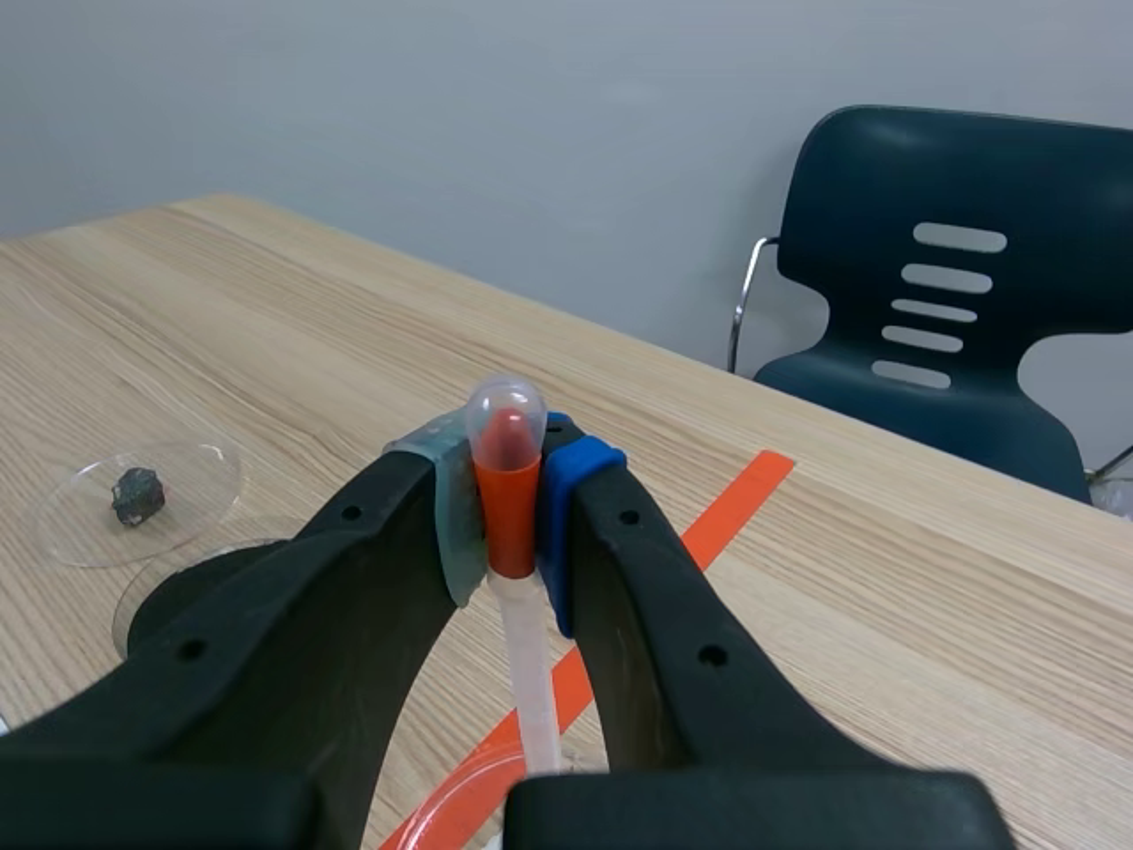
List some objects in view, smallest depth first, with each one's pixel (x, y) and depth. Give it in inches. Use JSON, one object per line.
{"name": "clear petri dish", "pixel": [466, 808], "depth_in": 8.9}
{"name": "dark gray rock", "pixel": [138, 494], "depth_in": 12.7}
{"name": "clear petri dish", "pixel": [239, 533], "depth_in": 12.8}
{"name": "clear petri dish", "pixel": [77, 525], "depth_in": 12.9}
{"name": "orange tape strip", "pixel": [709, 535], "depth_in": 13.2}
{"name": "dark blue chair", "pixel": [940, 247], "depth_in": 35.3}

